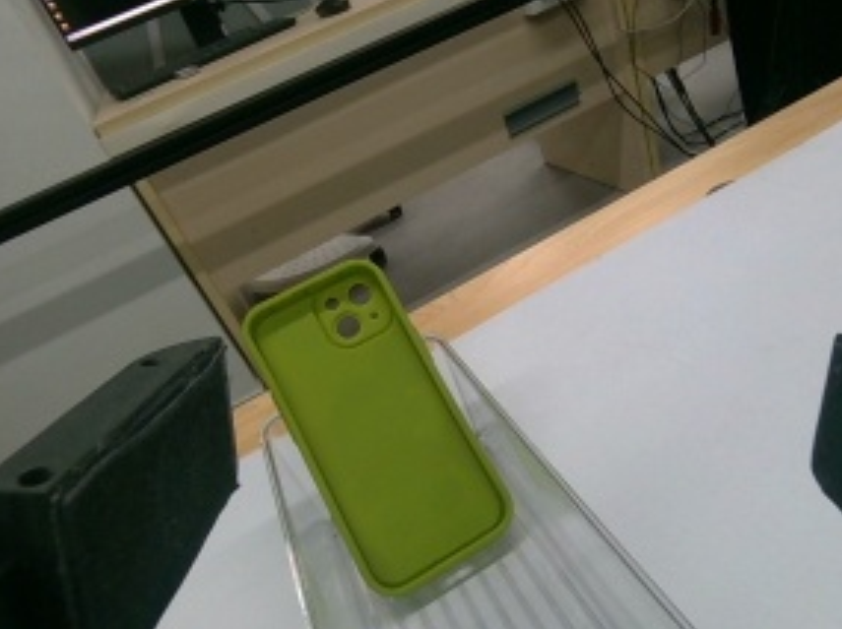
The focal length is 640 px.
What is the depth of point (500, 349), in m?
0.42
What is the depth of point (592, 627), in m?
0.26
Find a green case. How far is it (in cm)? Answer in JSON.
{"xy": [412, 485], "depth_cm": 30.4}
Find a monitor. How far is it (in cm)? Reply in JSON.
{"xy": [104, 10], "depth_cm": 147.7}
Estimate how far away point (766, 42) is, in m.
1.30
